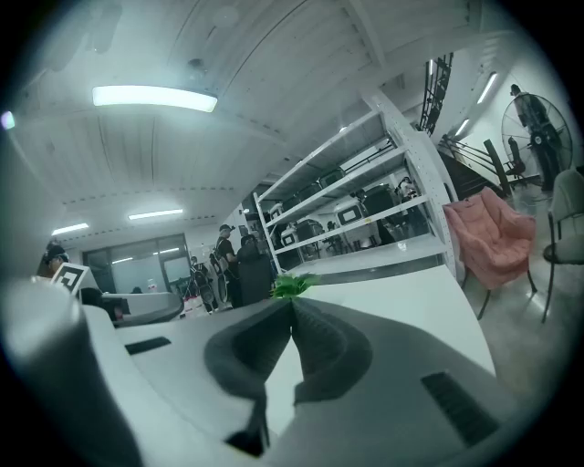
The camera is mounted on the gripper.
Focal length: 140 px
**Question:** How long would a straight line from pixel column 204, row 126 to the plant at column 293, row 284 be? Measure in feet. Just the number.
**Answer:** 7.0

**Question:** How long would a straight line from pixel column 270, row 276 to pixel column 245, row 152 be? Measure in feet. Just the number.
**Answer:** 7.3

**Question:** How long would a straight line from pixel column 369, row 202 to pixel column 356, row 238 be? Measure in feet. Just the number.
**Answer:** 5.9

**Question:** How long would a straight line from pixel column 380, row 130 to pixel column 325, row 275 be? Measure in feet. Just the number.
**Answer:** 5.5

**Question:** Say which is nearer to the lens: pixel column 270, row 276 or pixel column 204, row 126.
**Answer:** pixel column 270, row 276

